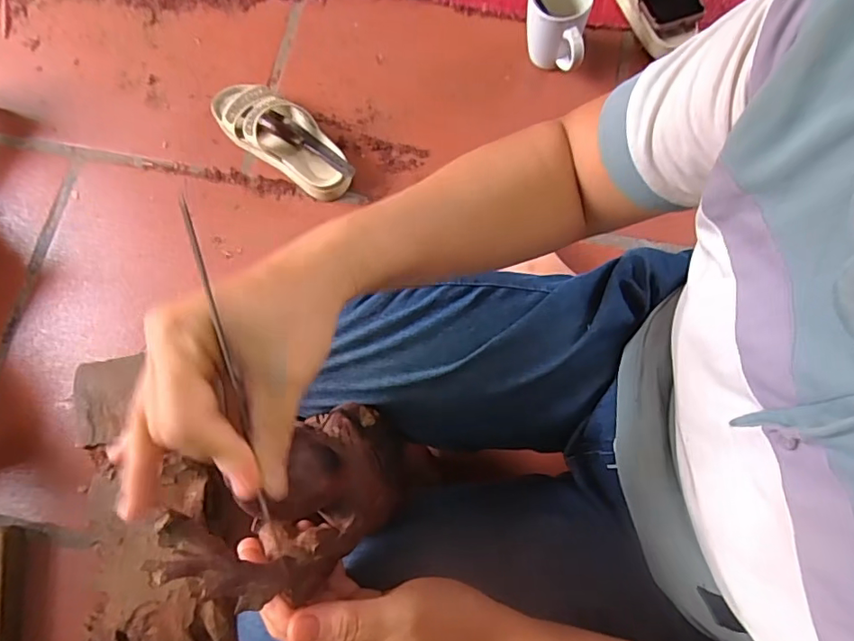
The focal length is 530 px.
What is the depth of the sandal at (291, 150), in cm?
74.8
